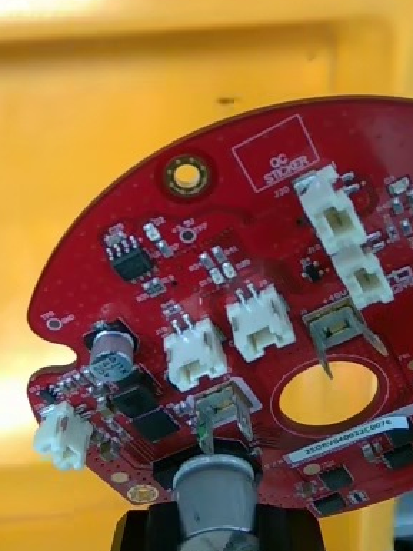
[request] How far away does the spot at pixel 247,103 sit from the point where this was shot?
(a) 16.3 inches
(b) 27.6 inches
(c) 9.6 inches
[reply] c
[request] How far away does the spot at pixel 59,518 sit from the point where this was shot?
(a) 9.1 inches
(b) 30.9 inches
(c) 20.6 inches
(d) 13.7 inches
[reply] d
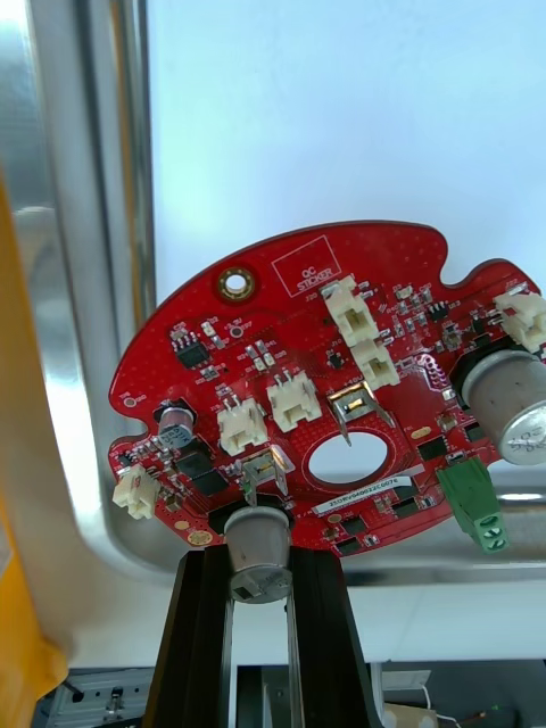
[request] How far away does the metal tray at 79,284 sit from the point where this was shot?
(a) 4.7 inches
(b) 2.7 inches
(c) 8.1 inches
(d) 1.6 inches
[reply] a
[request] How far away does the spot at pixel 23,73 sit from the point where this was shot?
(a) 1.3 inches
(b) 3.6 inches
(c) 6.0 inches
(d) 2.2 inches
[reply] b
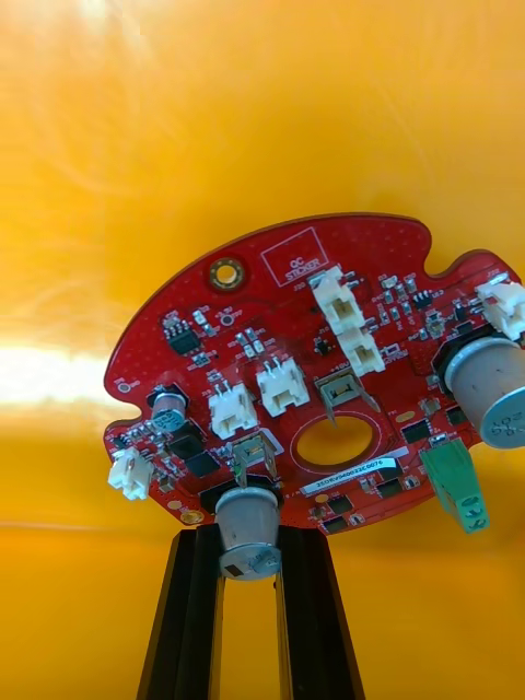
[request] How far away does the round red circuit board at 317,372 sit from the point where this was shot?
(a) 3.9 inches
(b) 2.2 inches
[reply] a
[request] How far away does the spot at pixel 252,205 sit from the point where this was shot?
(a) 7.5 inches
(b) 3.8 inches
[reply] b
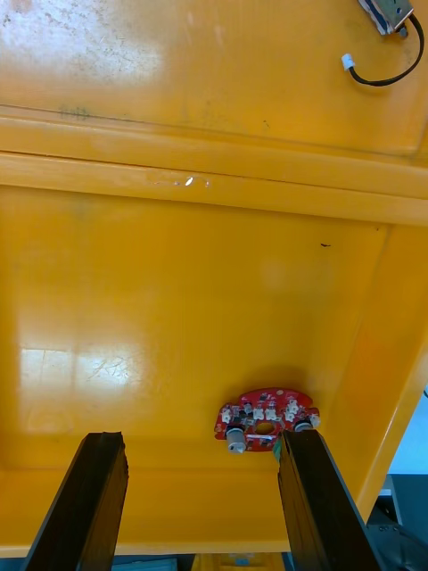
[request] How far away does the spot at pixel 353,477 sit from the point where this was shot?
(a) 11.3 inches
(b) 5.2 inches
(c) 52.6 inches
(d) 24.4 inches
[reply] a
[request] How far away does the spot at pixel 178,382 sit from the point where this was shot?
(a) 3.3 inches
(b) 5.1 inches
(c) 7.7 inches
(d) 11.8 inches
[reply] d
